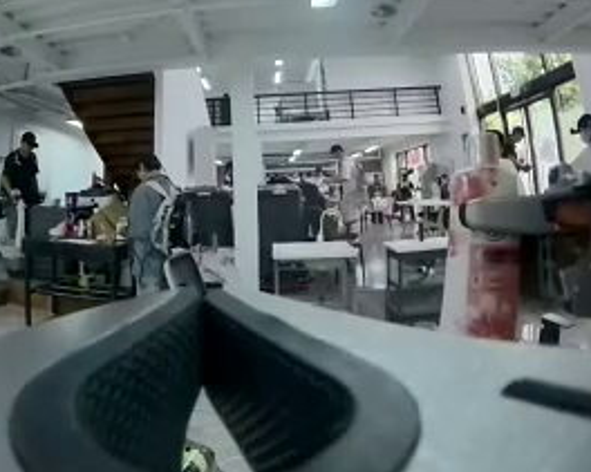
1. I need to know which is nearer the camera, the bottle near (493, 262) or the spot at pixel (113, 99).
bottle near (493, 262)
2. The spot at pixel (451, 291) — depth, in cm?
31.1
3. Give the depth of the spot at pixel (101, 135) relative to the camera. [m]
4.033
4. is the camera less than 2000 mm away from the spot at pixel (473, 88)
no
